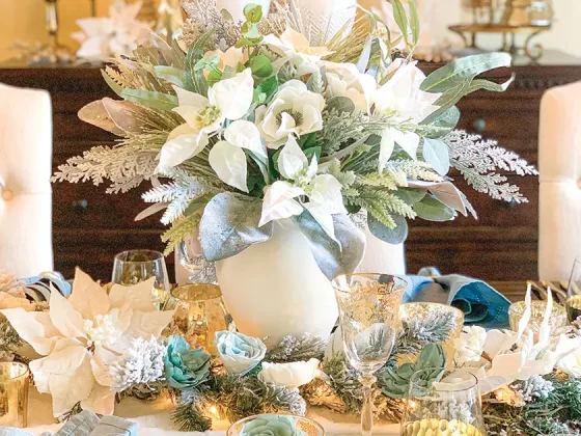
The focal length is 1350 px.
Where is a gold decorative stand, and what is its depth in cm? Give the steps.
Pixel: (506, 37)
Opposite edges: (448, 27), (543, 47)
Size in the image = sqrt((543 - 448)^2 + (47 - 27)^2) = 97 px
True size ≈ 30.5 cm
Distance = focal length * true size / size in the image = 1350 * 30.5 / 97 = 424.5 cm
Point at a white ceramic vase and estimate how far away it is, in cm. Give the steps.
Pixel: (278, 289)
Opposite edges: (229, 257), (332, 326)
Size in the image = sqrt((332 - 229)^2 + (326 - 257)^2) = 124 px
True size ≈ 19.8 cm
Distance = focal length * true size / size in the image = 1350 * 19.8 / 124 = 215.6 cm
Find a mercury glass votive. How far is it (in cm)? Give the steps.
Pixel: (200, 315)
Opposite edges: (185, 285), (217, 353)
Size in the image = sqrt((217 - 185)^2 + (353 - 285)^2) = 75 px
True size ≈ 12.5 cm
Distance = focal length * true size / size in the image = 1350 * 12.5 / 75 = 225.0 cm
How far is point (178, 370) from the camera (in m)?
2.06
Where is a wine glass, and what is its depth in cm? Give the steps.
Pixel: (142, 272)
Opposite edges: (116, 255), (169, 290)
Size in the image = sqrt((169 - 116)^2 + (290 - 255)^2) = 64 px
True size ≈ 11.4 cm
Distance = focal length * true size / size in the image = 1350 * 11.4 / 64 = 240.5 cm
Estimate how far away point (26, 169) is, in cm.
301.0
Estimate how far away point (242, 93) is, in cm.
202.8
